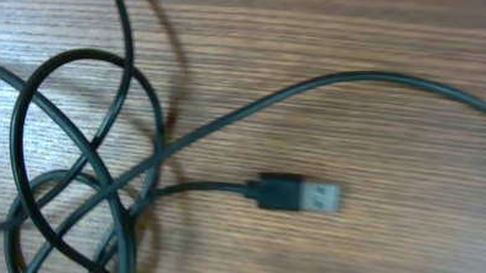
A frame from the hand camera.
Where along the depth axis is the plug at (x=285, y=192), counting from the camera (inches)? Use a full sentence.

Seen from the camera, the plug at (x=285, y=192) lies at a depth of 6.0 inches.

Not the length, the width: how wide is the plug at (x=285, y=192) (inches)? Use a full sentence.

The real width of the plug at (x=285, y=192) is roughly 0.5 inches.

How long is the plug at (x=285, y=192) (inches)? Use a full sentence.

Judging from the image, the plug at (x=285, y=192) is about 1.3 inches long.

